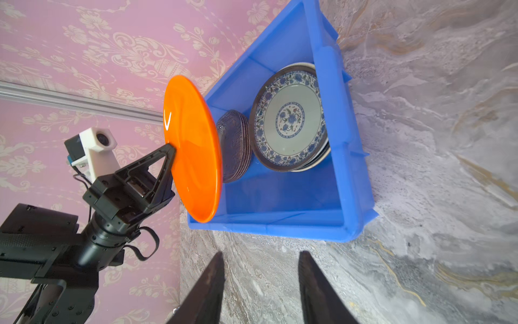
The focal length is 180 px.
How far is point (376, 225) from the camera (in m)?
0.219
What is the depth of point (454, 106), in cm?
17.6
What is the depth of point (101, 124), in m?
0.661
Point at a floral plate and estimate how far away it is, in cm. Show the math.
Pixel: (286, 123)
Opposite edges: (277, 72), (294, 169)
Span in pixels = sqrt((294 - 277)^2 + (169 - 72)^2) = 98 px
True span ≈ 15.0 cm
Depth = focal length * true span / span in pixels = 180 * 15.0 / 98 = 27.6 cm
